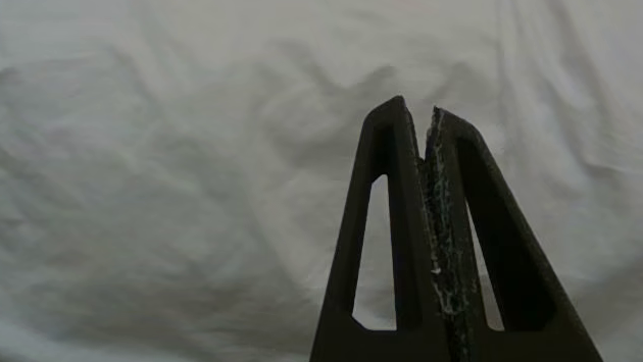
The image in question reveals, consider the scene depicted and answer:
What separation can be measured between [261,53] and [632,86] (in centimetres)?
28.3

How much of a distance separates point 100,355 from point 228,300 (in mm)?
135

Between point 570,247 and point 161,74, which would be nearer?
point 570,247

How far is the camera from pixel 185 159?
0.534 meters

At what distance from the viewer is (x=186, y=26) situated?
560 mm

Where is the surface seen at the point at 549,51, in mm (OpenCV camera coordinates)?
(176, -100, 494)

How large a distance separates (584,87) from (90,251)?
0.416m

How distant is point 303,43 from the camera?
53.6cm

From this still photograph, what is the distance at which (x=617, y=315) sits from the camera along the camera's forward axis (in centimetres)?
46.0

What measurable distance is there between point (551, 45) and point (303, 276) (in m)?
0.268

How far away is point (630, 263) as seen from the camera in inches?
17.33

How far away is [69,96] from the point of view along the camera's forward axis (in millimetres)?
554

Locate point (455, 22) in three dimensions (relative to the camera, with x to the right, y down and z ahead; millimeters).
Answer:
(110, -130, 528)

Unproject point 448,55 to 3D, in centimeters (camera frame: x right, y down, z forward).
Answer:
(10.1, -10.0, 51.5)

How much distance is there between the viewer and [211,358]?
1.973 ft

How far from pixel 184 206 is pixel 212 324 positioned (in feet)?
0.369

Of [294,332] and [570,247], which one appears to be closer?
[570,247]

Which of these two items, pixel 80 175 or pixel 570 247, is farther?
pixel 80 175

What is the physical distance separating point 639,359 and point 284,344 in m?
0.287

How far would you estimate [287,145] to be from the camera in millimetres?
535

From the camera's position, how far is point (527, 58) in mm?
499
